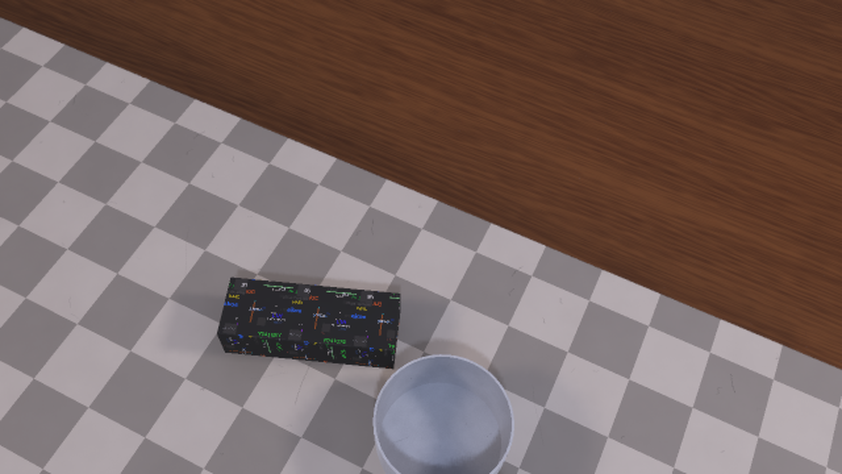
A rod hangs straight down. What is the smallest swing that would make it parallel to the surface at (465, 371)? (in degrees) 1
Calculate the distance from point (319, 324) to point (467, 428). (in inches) 5.9
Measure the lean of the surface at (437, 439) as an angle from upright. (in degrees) 90
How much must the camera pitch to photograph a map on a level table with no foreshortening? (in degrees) 32
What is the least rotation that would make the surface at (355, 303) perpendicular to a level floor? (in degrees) 90
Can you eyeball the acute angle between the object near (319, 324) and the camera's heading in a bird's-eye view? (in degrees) 88
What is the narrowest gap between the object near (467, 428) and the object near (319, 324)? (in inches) 0.8
